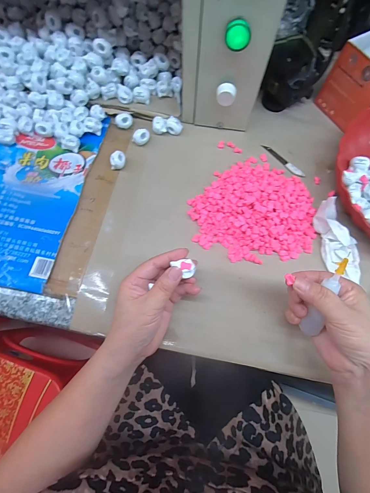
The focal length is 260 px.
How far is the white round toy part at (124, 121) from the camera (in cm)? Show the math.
Endpoints: (114, 120), (133, 120)
Physical span ~ 2.9 cm
Span in the image = 133 - 114 = 19 px
Depth = focal length * physical span / span in the image = 260 * 2.9 / 19 = 39.7 cm
